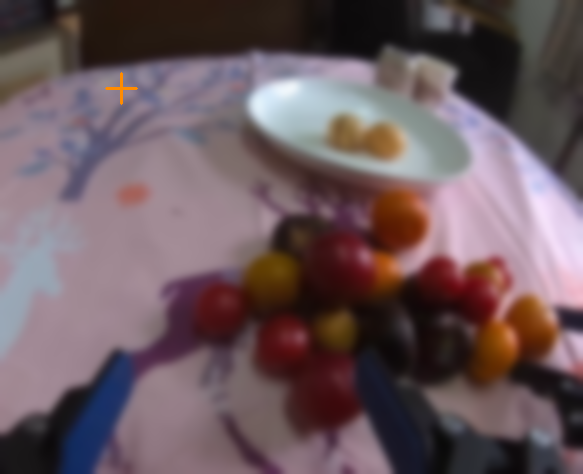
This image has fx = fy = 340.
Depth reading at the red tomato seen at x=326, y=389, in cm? 13.8 cm
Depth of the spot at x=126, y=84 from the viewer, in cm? 45.4 cm
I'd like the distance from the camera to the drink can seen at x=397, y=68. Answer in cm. 44.3 cm
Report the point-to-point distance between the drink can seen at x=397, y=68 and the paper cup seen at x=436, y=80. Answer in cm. 6.8 cm
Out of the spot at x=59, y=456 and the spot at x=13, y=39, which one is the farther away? The spot at x=13, y=39
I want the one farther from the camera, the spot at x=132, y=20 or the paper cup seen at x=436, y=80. The spot at x=132, y=20
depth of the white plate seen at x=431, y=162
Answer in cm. 36.2 cm
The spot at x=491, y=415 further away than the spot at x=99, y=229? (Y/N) N
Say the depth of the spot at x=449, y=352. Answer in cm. 16.8 cm
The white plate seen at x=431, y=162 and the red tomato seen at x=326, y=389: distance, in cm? 30.7 cm
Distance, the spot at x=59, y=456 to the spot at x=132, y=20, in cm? 123.7 cm
